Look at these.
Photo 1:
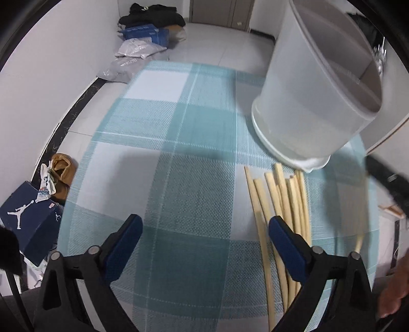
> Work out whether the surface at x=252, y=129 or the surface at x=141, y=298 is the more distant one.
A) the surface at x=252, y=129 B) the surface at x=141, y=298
A) the surface at x=252, y=129
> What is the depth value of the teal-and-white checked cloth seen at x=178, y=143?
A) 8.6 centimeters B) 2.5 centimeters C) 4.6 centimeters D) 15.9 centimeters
D) 15.9 centimeters
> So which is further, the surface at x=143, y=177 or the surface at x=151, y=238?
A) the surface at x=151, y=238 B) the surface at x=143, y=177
B) the surface at x=143, y=177
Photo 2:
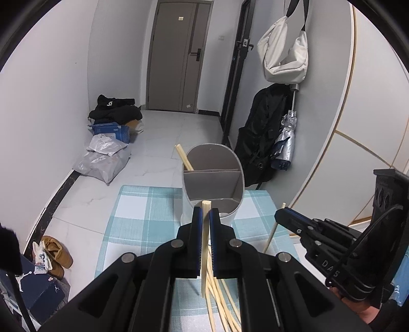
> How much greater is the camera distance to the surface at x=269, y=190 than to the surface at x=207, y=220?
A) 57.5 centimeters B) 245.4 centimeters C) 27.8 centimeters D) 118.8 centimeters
A) 57.5 centimeters
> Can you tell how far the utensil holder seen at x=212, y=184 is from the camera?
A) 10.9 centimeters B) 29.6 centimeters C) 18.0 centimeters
B) 29.6 centimeters
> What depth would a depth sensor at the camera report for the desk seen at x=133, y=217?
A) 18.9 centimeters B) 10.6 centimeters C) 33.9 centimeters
C) 33.9 centimeters
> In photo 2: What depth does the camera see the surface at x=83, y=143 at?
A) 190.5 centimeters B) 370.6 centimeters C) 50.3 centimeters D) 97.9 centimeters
D) 97.9 centimeters
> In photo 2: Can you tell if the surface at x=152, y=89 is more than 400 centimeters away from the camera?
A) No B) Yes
A) No
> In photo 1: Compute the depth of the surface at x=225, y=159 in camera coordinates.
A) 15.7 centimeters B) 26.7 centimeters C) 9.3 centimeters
A) 15.7 centimeters
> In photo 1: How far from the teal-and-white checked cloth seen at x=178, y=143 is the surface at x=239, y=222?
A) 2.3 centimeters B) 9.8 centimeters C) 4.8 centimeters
B) 9.8 centimeters
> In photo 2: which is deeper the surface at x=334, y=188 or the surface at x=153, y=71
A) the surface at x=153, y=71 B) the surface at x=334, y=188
A) the surface at x=153, y=71
